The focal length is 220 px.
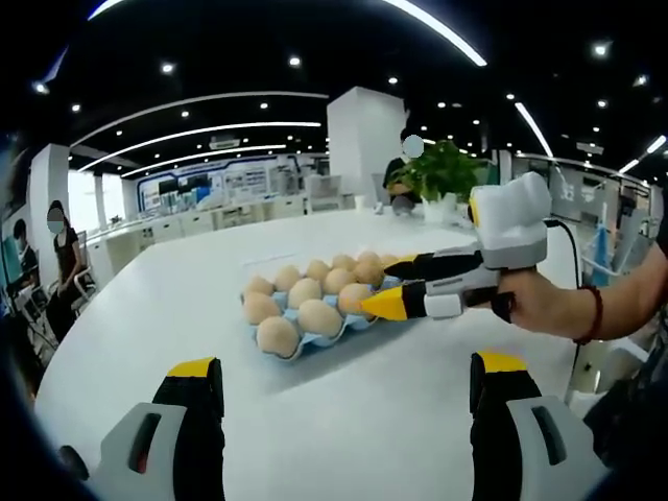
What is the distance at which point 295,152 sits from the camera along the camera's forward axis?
577.4 cm

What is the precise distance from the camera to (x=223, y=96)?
2.72m

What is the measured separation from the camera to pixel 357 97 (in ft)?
9.81

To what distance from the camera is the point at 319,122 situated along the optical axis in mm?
4953

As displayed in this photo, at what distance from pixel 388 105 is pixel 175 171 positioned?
5802 millimetres

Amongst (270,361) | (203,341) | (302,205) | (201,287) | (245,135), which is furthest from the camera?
(245,135)

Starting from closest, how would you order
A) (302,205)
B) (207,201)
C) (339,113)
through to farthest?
(207,201) → (302,205) → (339,113)

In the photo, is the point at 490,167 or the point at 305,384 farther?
the point at 490,167

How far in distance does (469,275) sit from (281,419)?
0.20m

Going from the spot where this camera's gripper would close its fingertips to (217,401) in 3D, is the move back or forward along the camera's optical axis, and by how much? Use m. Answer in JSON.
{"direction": "back", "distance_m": 0.054}

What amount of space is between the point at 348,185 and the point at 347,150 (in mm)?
623

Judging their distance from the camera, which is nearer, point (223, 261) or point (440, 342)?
point (440, 342)

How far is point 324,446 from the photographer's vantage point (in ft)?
0.38

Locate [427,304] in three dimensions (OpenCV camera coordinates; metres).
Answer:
(0.075, 0.043, 0.182)

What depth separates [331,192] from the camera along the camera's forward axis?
10.293ft

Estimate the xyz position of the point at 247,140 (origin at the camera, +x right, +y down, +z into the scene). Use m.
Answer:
(-2.636, -3.235, 5.221)

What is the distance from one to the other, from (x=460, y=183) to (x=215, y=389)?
2.981ft

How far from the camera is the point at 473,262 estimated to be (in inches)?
7.89

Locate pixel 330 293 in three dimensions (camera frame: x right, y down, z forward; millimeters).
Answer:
(-14, 46, 264)

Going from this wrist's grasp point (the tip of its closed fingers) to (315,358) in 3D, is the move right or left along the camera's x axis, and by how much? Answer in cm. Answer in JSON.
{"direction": "left", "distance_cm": 2.4}

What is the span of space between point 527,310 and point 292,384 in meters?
0.23

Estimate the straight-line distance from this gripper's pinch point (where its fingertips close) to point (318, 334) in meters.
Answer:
0.08

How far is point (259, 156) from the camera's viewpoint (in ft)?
18.52

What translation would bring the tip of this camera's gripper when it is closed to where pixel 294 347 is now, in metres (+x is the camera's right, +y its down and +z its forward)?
(-0.040, 0.032, 0.062)

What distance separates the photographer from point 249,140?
17.192 feet

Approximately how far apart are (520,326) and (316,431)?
21.2 cm
